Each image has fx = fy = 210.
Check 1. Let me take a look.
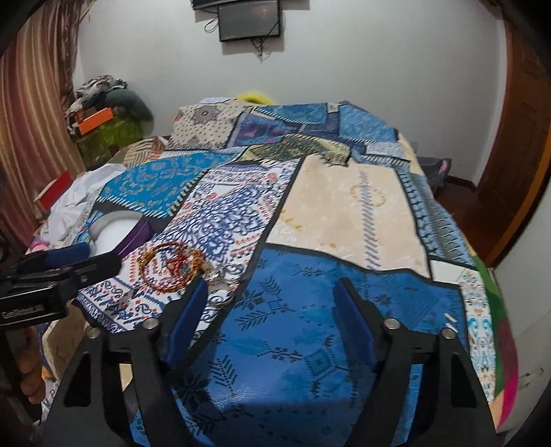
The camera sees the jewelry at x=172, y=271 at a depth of 17 centimeters.
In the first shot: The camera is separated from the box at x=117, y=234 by 23 centimeters.
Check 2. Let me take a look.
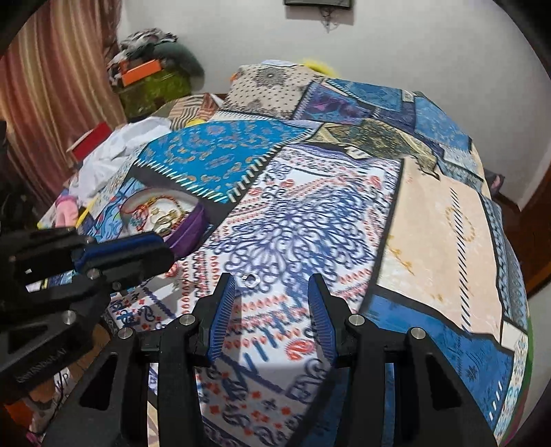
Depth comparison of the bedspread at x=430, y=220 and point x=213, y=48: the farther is point x=213, y=48.
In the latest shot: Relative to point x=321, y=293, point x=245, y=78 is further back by 41 centimeters.
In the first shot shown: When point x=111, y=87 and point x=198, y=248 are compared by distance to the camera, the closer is point x=198, y=248.
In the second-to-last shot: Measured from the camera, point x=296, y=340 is 11 centimeters away.
